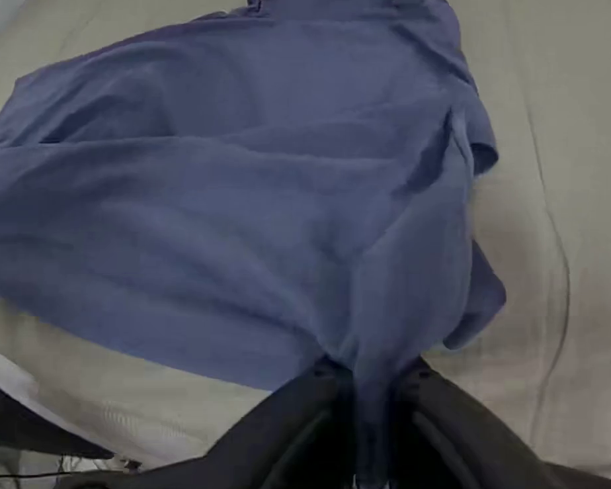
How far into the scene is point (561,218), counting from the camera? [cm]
16.5 cm or so.
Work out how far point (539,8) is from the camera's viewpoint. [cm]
It's about 23.3 cm away.
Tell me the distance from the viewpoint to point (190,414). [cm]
18.4 cm, roughly.
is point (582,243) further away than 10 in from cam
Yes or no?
No
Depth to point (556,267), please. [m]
Estimated at 0.157 m.
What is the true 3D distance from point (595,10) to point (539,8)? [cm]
Around 5.7 cm.
